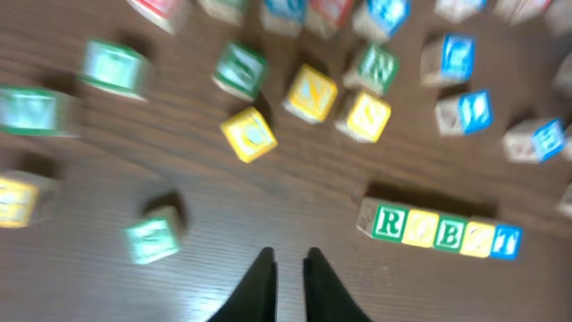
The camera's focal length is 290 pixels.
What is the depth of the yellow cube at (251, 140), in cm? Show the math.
True size ~ 3.5 cm
Edges: (237, 115), (260, 155)
Size in the image = sqrt((260 - 237)**2 + (155 - 115)**2) = 46 px
Depth = focal length * true size / size in the image = 290 * 3.5 / 46 = 22.1 cm
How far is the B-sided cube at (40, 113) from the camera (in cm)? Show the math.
True size ~ 3.1 cm
Edges: (40, 135), (41, 89)
Size in the image = sqrt((41 - 40)**2 + (135 - 89)**2) = 46 px
Depth = focal length * true size / size in the image = 290 * 3.1 / 46 = 19.5 cm
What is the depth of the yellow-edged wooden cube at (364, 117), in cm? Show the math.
True size ~ 3.5 cm
Edges: (345, 106), (382, 128)
Size in the image = sqrt((382 - 345)**2 + (128 - 106)**2) = 43 px
Depth = focal length * true size / size in the image = 290 * 3.5 / 43 = 23.6 cm
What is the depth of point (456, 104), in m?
0.253
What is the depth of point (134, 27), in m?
0.226
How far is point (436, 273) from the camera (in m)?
0.293
